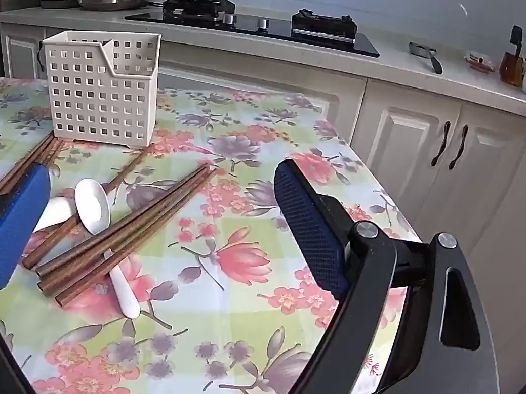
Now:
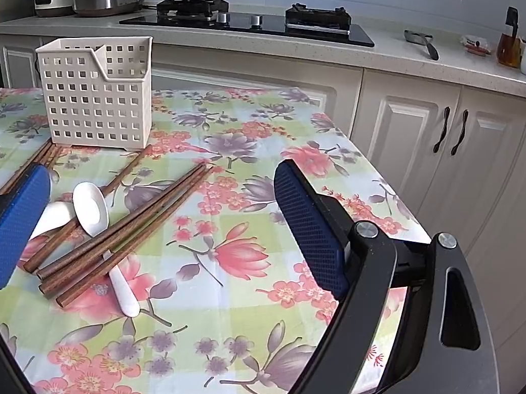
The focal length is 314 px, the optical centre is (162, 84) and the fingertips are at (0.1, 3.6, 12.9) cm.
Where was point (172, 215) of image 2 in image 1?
[174, 216]
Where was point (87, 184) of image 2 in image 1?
[90, 180]
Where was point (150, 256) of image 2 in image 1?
[151, 256]
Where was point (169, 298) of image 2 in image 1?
[170, 300]
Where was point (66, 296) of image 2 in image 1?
[65, 294]
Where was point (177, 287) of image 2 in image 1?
[178, 289]
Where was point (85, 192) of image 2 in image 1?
[87, 189]
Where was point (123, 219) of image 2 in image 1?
[124, 218]
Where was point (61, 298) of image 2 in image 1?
[60, 297]
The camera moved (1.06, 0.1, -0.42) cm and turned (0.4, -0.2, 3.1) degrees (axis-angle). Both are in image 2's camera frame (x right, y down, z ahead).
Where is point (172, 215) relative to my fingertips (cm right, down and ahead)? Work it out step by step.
Match in image 1: (174, 216)
Lens distortion: too large to triangulate
Depth ≈ 30.8 cm
Right of the camera ≈ 1.0 cm
Down from the camera ≈ 13.8 cm
From the fingertips = (right, down, depth) - fingertips = (1.0, 13.8, 30.8) - (0.1, 3.6, 12.9) = (0.9, 10.2, 17.9) cm
Is that point where the fingertips would close? no
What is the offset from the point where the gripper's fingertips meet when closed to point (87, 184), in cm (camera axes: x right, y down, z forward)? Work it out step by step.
Match in image 1: (90, 180)
Lens distortion: small
Corrected for the turn = (90, 180) rotated by (-0.4, 0.2, -3.1) degrees = (96, 186)
Parallax in x = 96 - 87 = 9 px, too small to triangulate
Depth ≈ 31.5 cm
Right of the camera ≈ -8.0 cm
Down from the camera ≈ 10.7 cm
From the fingertips = (right, down, depth) - fingertips = (-8.0, 10.7, 31.5) - (0.1, 3.6, 12.9) = (-8.1, 7.1, 18.6) cm
Is that point where the fingertips would close? no
